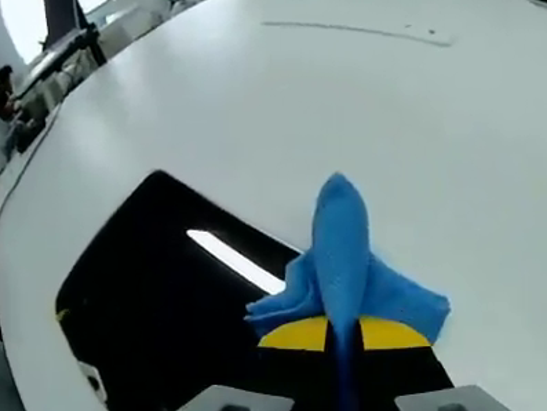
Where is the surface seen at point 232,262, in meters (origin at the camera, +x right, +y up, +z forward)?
(-0.024, -0.033, 0.164)

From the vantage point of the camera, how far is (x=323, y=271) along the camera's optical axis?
116mm

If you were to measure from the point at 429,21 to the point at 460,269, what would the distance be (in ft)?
1.18

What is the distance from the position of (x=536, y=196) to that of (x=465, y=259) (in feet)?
0.24

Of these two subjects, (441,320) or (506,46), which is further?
(506,46)

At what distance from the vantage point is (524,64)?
0.682ft

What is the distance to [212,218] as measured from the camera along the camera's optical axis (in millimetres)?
187

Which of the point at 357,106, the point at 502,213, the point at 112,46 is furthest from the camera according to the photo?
the point at 112,46

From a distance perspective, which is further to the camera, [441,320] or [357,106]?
[357,106]

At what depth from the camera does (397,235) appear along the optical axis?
15.0 cm

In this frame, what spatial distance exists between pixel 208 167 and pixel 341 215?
13.6 centimetres

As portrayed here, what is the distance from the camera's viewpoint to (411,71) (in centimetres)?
23.7

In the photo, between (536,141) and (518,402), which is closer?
(518,402)

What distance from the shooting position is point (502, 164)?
0.15 meters

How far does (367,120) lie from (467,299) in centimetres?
15.0

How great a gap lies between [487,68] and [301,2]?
388 mm

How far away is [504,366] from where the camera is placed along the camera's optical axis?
9.1 cm

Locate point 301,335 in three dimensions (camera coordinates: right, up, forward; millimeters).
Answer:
(8, -43, 90)

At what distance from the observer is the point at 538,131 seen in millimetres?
156

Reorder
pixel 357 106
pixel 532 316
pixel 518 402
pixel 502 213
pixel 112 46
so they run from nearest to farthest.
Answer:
pixel 518 402
pixel 532 316
pixel 502 213
pixel 357 106
pixel 112 46

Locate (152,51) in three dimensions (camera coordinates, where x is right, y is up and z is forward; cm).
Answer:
(-26.3, 30.2, 50.2)

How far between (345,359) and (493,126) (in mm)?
202

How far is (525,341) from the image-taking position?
0.09 m
